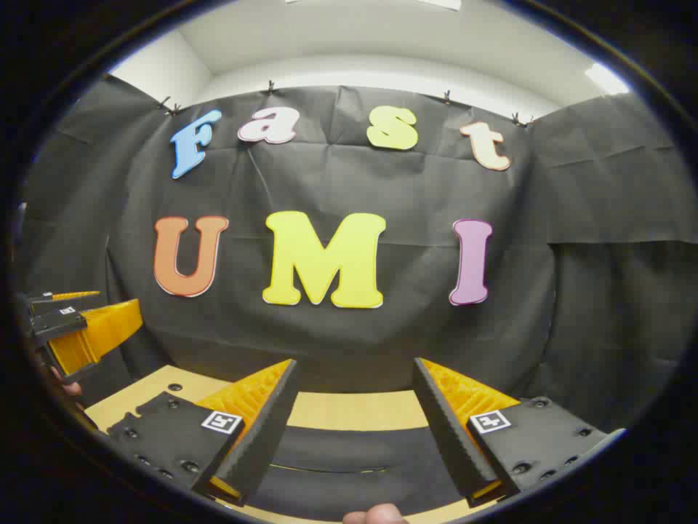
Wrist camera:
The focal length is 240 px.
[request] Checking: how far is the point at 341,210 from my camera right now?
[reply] Roughly 71 centimeters.
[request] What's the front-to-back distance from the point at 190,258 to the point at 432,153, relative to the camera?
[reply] Roughly 11 centimeters.
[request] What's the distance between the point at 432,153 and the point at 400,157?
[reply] Roughly 13 centimeters.
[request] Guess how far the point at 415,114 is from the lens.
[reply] Roughly 75 centimeters.
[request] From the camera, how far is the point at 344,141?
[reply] Roughly 73 centimeters.
